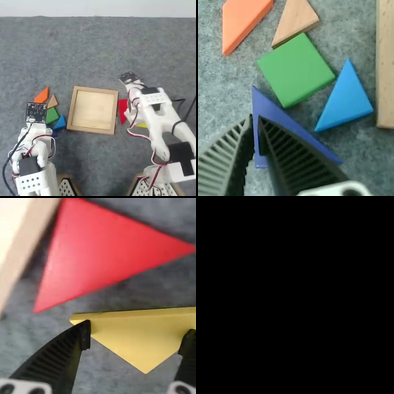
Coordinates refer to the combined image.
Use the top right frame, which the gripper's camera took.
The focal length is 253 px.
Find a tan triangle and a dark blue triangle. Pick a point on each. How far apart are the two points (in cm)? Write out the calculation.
Tan triangle: at (295, 16), depth ≈ 16.2 cm
Dark blue triangle: at (276, 114), depth ≈ 13.7 cm
Gap across the image ≈ 6.0 cm
Depth gap = 16.2 - 13.7 = 2.5 cm
Distance = √(gap across the image² + depth gap²) = √(6.0² + 2.5²) = 6.5 cm
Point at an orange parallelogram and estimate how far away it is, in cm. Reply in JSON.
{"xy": [246, 4], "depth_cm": 17.2}
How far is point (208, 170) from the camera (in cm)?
8.7
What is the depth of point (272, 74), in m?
0.149
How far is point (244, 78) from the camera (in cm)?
16.4
